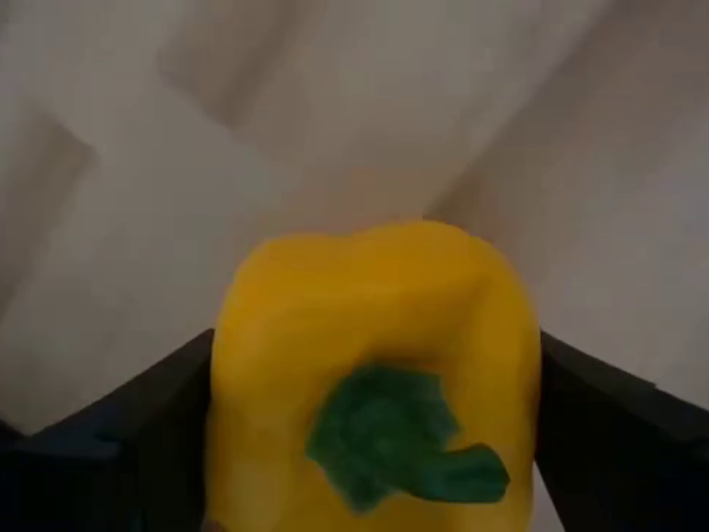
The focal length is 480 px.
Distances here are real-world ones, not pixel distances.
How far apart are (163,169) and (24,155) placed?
0.043 meters

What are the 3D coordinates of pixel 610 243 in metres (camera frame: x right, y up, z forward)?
(0.081, 0.007, 0.155)

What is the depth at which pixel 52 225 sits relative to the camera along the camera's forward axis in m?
0.148

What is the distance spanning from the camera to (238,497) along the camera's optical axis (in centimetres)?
8.4

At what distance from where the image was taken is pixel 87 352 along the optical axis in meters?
0.158

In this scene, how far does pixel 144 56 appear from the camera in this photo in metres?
0.137

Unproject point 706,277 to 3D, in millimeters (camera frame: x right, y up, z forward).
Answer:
(114, -4, 159)

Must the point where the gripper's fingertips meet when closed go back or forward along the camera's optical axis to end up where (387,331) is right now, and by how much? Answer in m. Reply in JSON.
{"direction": "back", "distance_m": 0.026}

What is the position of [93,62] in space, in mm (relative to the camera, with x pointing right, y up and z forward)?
(-77, 60, 137)

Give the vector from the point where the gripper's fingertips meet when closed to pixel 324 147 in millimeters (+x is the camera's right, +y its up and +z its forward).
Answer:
(-14, 56, 35)

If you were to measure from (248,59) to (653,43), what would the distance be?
117 millimetres

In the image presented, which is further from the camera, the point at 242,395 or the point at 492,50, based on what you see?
the point at 492,50

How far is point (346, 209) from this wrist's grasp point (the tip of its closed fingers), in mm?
56

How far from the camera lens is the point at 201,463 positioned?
8.2cm

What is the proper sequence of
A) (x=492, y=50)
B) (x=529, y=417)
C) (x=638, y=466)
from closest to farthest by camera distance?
(x=638, y=466) < (x=529, y=417) < (x=492, y=50)

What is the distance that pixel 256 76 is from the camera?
0.139m

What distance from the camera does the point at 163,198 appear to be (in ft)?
0.482

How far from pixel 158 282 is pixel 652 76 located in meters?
0.163

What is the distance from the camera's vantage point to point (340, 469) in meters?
0.086

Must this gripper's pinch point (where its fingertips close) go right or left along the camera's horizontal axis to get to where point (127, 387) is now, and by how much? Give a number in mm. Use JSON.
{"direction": "left", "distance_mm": 41}

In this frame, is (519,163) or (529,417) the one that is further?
(519,163)

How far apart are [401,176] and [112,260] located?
0.315 ft

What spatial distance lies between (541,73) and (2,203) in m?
0.170

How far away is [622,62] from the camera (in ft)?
0.467

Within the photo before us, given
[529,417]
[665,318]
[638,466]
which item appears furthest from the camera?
[665,318]

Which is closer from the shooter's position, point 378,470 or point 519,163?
point 378,470

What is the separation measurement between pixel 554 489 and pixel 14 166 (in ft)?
0.553
